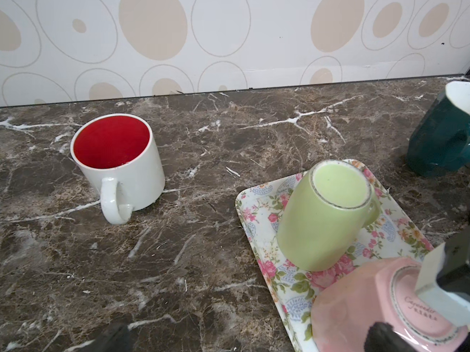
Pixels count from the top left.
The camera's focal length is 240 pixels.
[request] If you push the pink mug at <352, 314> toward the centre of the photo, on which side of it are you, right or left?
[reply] Right
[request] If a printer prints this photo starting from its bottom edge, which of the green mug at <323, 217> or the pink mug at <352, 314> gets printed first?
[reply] The pink mug
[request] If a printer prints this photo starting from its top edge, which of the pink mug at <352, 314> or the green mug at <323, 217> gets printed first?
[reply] The green mug
